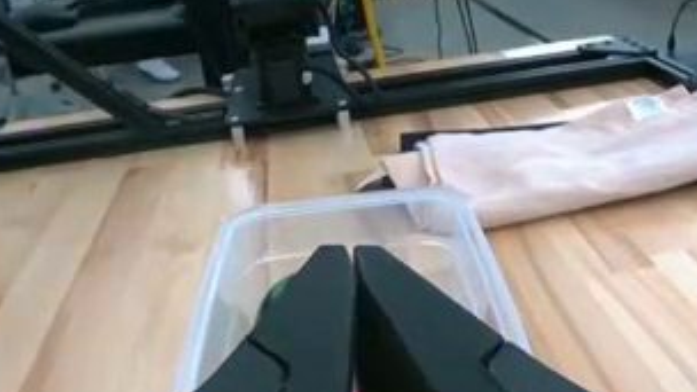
**Question:** Which lies at the greater depth: point (354, 145) or point (26, 379)?
**Answer:** Point (354, 145)

**Question:** 87 centimetres — is point (74, 186) closer than that to the camera? (yes/no)
**Answer:** Yes

**Question:** Now determine: point (452, 99) or point (583, 319), which is farther from the camera?
**Answer:** Point (452, 99)

